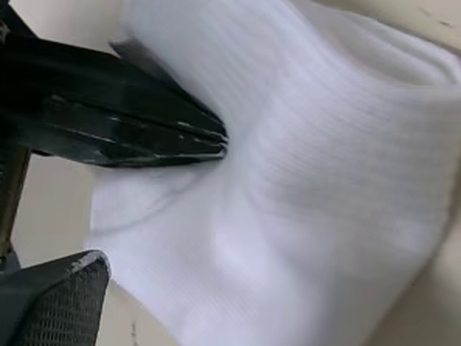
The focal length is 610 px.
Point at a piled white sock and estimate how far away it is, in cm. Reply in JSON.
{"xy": [270, 256], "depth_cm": 12.5}
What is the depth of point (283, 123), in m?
0.119
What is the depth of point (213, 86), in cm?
15.5
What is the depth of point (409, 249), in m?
0.114
